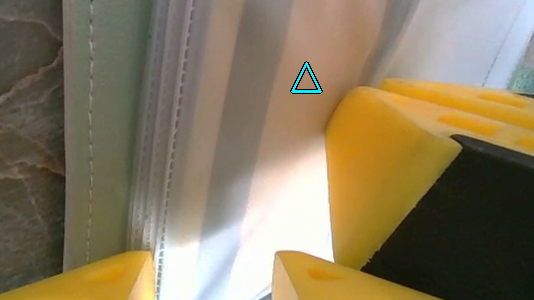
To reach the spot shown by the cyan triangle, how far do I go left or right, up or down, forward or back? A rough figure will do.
Right by 19 millimetres / up by 35 millimetres / forward by 20 millimetres
